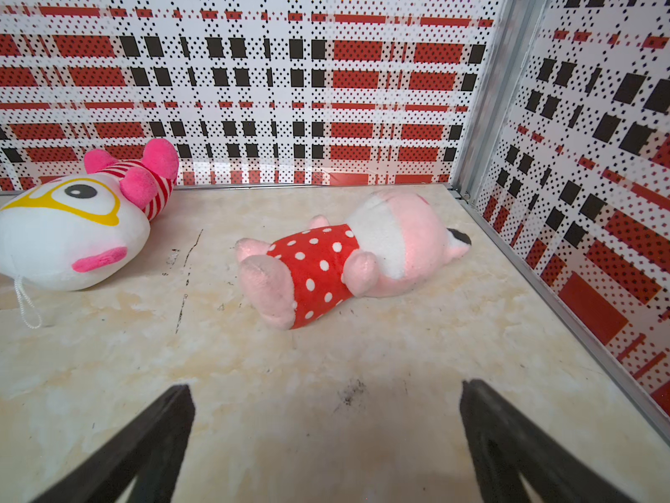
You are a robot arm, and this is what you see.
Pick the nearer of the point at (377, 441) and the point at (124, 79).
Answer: the point at (377, 441)
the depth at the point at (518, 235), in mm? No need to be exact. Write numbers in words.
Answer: three hundred eighty-nine millimetres
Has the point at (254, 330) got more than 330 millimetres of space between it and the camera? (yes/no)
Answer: no
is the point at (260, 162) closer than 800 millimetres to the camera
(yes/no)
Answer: yes
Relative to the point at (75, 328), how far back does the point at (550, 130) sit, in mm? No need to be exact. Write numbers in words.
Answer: ninety-nine millimetres
